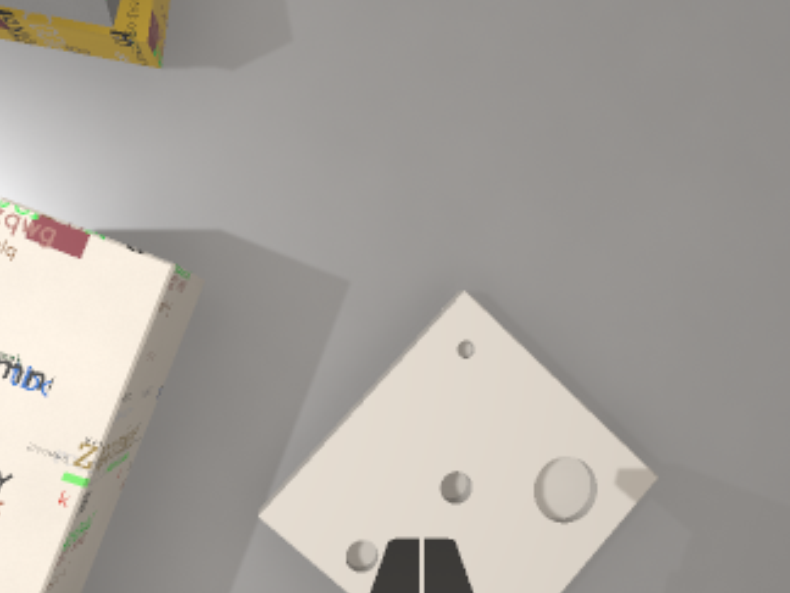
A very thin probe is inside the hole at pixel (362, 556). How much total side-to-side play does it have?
Roughly 1.0 cm
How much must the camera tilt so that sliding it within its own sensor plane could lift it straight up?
Roughly 82 deg
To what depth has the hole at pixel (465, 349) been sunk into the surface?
Roughly 0.4 cm
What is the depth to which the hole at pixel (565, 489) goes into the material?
Roughly 0.6 cm
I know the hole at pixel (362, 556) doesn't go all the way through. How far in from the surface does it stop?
Roughly 0.6 cm
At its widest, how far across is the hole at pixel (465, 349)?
Roughly 0.6 cm
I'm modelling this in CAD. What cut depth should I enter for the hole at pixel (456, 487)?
Roughly 0.8 cm
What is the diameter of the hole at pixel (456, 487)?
Roughly 1.1 cm
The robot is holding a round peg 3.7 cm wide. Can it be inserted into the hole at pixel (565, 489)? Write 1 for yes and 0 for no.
0
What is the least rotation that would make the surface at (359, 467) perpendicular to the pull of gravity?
Roughly 0 deg
